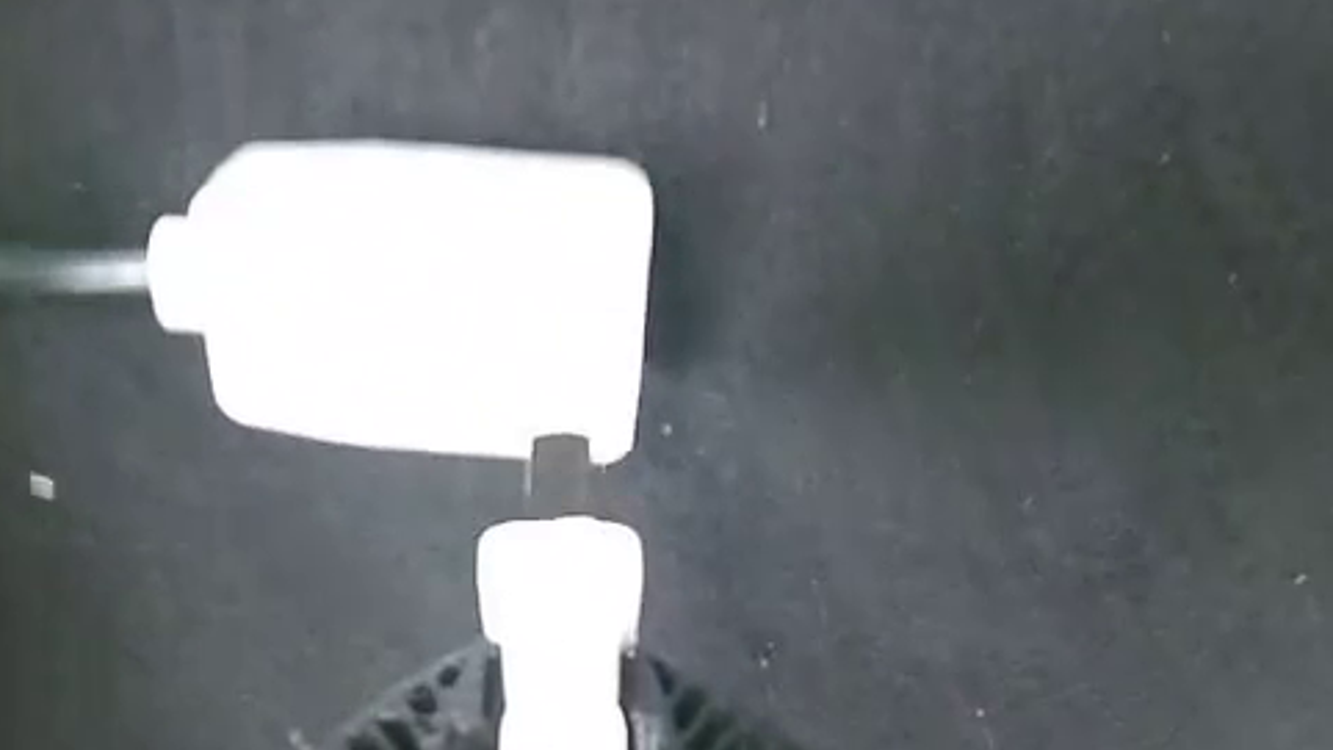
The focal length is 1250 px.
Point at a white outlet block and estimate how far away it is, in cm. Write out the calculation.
Location: (416, 291)
Edge pixels: (146, 277), (645, 315)
Span in pixels = √((645 − 146)² + (315 − 277)²) = 500 px
Physical span ≈ 5.8 cm
Distance = focal length × physical span / span in pixels = 1250 × 5.8 / 500 = 14.5 cm
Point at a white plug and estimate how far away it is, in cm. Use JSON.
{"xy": [562, 607], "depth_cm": 12.3}
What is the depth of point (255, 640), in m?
0.186
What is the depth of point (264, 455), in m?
0.169
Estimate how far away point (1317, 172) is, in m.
0.144
